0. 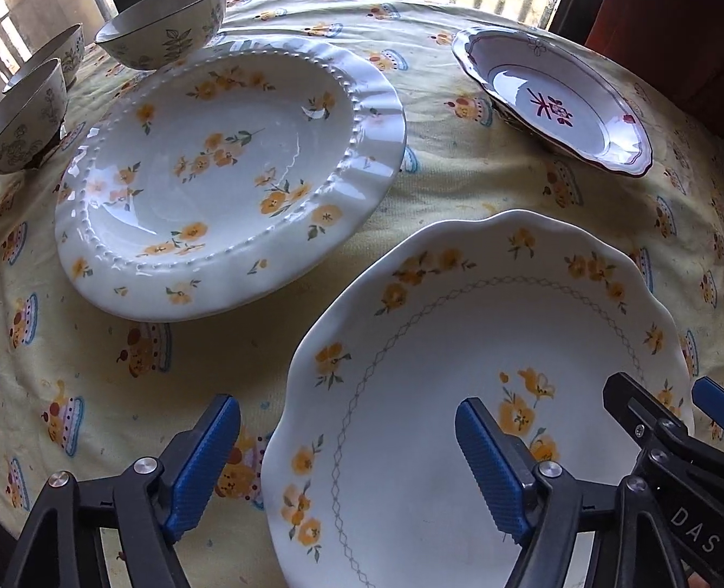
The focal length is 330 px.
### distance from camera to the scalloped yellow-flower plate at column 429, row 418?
130 millimetres

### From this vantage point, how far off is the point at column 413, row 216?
166 millimetres

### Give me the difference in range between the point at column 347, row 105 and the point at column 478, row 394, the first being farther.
23 millimetres

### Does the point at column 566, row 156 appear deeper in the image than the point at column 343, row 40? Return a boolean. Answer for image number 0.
False

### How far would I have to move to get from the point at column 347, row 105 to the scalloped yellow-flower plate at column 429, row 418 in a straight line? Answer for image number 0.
158 millimetres

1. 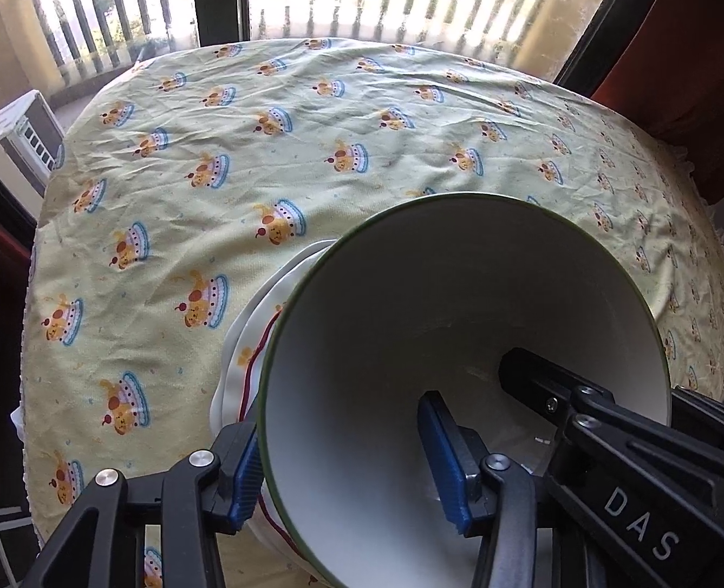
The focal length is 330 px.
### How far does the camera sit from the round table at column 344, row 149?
267 millimetres

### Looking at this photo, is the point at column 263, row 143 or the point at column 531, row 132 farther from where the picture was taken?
The point at column 531, row 132

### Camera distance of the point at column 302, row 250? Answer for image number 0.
121 millimetres

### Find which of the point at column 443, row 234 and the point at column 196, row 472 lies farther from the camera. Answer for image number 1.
The point at column 443, row 234

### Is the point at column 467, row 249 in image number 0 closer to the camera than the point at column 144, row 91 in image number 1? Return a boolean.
True

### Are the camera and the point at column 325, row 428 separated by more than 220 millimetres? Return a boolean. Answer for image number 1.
False

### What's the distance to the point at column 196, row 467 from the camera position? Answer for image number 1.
67 millimetres

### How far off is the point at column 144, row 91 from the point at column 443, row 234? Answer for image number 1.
382 millimetres

